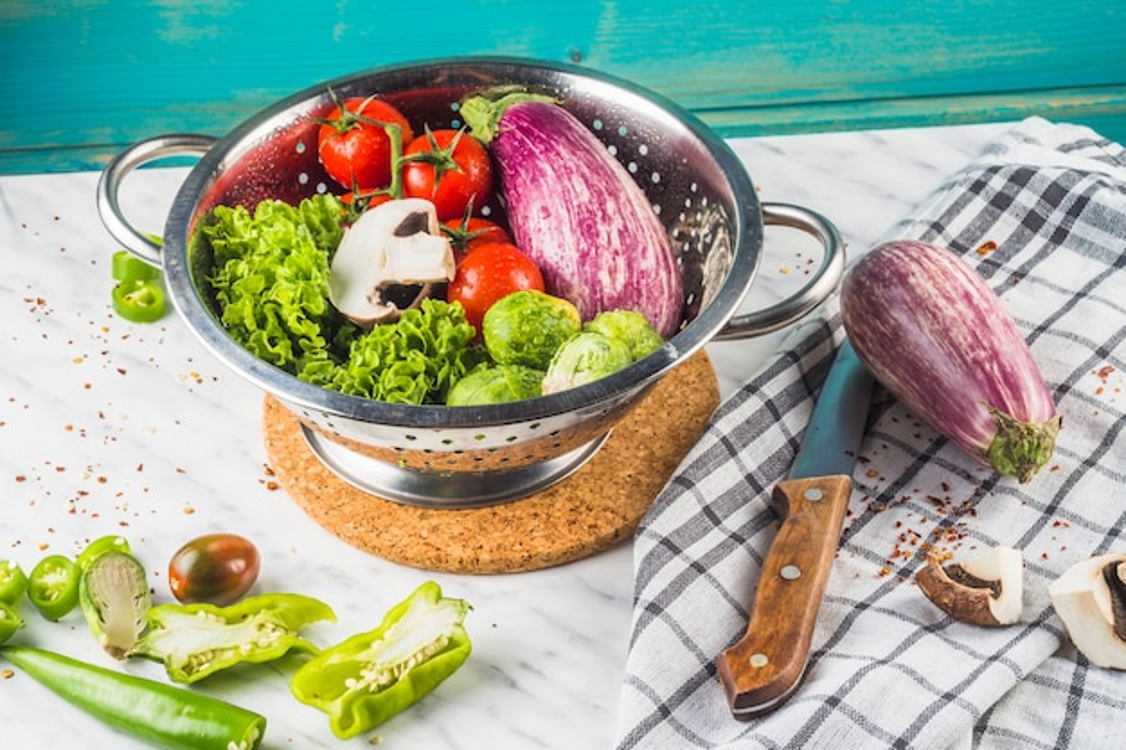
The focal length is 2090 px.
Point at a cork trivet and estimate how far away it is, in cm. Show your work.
Location: (515, 522)
Opposite edges: (317, 522), (698, 436)
Size in pixels = sqrt((698 - 317)^2 + (522 - 436)^2) = 391 px
Actual size ≈ 16.5 cm
Distance from the camera = focal length * actual size / size in pixels = 2090 * 16.5 / 391 = 88.2 cm
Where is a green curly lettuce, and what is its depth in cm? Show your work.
Location: (306, 317)
Opposite edges: (198, 231), (450, 385)
Size in pixels = sqrt((450 - 198)^2 + (385 - 231)^2) = 295 px
Actual size ≈ 12.4 cm
Distance from the camera = focal length * actual size / size in pixels = 2090 * 12.4 / 295 = 87.9 cm
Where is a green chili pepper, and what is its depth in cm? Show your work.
Location: (229, 633)
Opposite edges: (134, 650), (335, 614)
Size in pixels = sqrt((335 - 134)^2 + (650 - 614)^2) = 204 px
Actual size ≈ 8.0 cm
Distance from the camera = focal length * actual size / size in pixels = 2090 * 8.0 / 204 = 82.0 cm
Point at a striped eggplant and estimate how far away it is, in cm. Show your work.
Location: (578, 211)
Opposite edges: (482, 96), (671, 333)
Size in pixels = sqrt((671 - 482)^2 + (333 - 96)^2) = 303 px
Actual size ≈ 13.7 cm
Distance from the camera = focal length * actual size / size in pixels = 2090 * 13.7 / 303 = 94.5 cm
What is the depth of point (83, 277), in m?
1.009
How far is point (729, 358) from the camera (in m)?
0.977
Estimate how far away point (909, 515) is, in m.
0.875
